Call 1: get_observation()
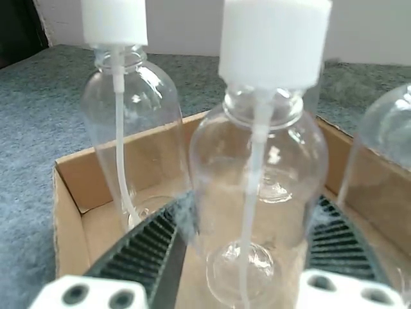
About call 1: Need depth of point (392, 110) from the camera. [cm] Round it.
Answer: 9 cm
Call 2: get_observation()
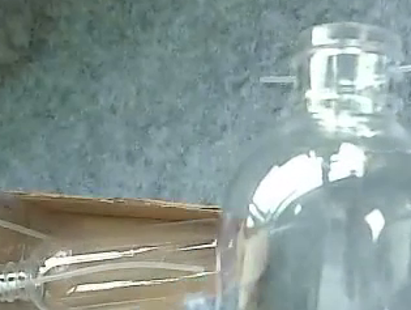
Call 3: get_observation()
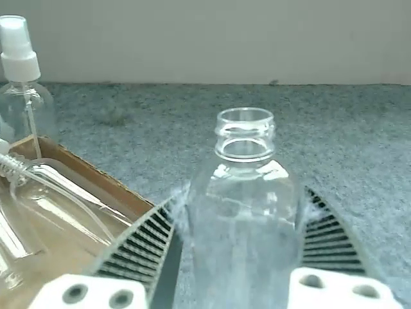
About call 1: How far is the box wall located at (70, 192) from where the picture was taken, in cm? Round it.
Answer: 17 cm
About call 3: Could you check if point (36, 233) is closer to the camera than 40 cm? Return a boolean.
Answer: true
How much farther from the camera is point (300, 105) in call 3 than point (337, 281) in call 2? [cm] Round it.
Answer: 34 cm
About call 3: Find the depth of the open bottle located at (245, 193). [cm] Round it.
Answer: 11 cm
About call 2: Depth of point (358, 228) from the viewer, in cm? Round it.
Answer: 10 cm
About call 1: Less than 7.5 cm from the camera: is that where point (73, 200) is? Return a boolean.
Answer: false
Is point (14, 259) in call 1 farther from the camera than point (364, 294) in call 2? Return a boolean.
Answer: true
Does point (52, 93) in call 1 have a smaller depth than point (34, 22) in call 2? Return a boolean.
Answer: true
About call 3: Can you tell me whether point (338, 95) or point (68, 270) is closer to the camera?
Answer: point (68, 270)
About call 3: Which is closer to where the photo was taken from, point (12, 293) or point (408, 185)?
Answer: point (12, 293)
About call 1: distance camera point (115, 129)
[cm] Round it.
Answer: 13 cm
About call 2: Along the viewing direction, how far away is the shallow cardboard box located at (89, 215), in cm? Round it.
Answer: 34 cm
